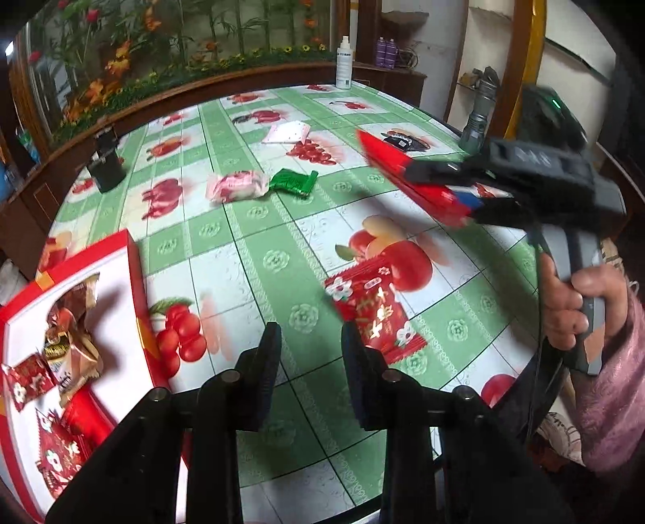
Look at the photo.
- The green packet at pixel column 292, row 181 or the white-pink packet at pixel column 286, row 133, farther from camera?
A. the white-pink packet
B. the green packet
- A
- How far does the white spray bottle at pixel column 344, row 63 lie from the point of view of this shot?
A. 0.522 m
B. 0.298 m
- A
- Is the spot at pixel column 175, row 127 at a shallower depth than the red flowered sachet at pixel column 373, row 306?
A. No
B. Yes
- A
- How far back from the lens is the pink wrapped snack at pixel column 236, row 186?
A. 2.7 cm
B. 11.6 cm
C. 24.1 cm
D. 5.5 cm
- C
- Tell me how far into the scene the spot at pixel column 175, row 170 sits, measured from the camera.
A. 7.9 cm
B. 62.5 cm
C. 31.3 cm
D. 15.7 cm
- C
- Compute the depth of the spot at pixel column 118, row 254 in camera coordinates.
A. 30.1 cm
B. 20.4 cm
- B
